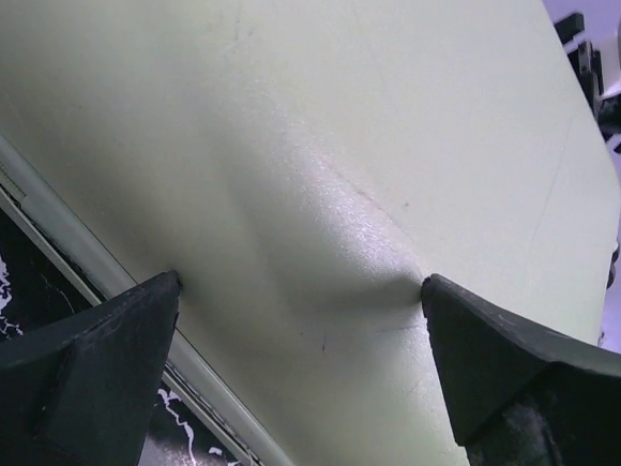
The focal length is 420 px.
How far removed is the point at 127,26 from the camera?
13.4 centimetres

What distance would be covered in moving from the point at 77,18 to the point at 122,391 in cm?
11.6

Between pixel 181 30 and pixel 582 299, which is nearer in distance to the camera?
pixel 181 30

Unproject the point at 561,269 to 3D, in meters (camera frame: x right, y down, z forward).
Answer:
(0.152, 0.022, 0.254)

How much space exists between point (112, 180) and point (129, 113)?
2.4 centimetres

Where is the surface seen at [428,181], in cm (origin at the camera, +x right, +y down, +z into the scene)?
(5.2, -2.3, 18.6)

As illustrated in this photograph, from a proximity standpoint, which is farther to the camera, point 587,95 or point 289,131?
point 587,95

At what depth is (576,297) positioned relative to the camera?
10.40 inches

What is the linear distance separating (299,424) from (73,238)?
111 millimetres

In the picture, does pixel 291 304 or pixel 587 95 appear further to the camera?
pixel 587 95

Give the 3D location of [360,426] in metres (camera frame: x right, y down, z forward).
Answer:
(0.020, 0.078, 0.168)

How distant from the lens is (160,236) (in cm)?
14.7

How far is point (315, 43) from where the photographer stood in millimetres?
160

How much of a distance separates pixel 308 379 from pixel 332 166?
8.3cm

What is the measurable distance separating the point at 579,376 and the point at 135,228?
0.134 m

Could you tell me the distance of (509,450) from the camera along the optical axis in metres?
0.088

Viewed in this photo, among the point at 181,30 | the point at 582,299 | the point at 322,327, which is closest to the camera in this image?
the point at 181,30

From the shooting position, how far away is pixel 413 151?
18.3cm

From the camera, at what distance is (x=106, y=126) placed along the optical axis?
137 millimetres

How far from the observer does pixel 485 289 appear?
199mm

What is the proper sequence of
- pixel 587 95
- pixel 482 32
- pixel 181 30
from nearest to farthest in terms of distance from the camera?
pixel 181 30 → pixel 482 32 → pixel 587 95

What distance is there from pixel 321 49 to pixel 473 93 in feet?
0.328

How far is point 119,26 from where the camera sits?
0.133m
